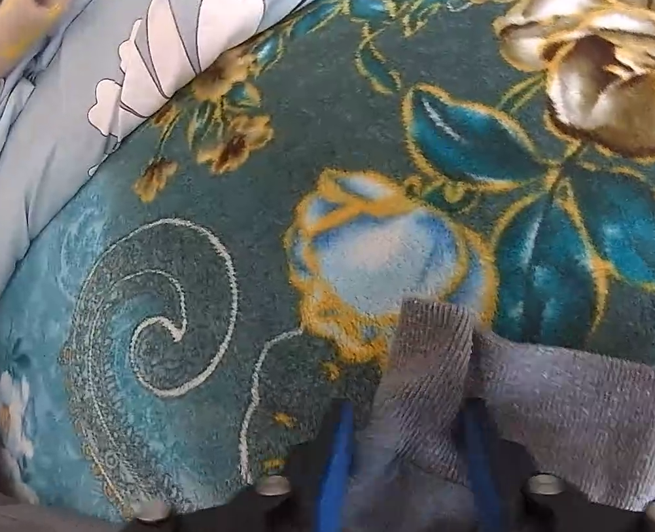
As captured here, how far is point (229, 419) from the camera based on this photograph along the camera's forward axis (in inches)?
6.07

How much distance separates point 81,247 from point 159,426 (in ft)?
0.41

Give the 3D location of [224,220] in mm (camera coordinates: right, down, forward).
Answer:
(-47, -20, 176)

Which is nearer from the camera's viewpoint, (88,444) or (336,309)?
(336,309)

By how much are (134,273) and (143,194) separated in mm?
44

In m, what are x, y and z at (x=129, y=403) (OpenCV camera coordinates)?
(-0.104, 0.065, 0.179)

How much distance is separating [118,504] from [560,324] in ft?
0.76

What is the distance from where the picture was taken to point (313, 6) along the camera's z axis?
192 millimetres

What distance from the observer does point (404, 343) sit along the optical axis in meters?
0.13

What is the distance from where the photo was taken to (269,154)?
17.5 centimetres

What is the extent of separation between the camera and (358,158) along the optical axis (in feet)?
0.51

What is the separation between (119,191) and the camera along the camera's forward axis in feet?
0.70

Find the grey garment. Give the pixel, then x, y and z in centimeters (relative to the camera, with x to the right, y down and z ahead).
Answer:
(438, 380), at (3.3, 3.5, 11.5)

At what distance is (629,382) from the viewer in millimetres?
91

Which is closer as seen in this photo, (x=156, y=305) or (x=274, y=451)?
(x=274, y=451)

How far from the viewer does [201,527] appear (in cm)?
6.6

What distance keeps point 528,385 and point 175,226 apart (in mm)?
168

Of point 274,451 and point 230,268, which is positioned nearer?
point 274,451

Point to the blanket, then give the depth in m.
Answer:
(601,223), 0.115 m
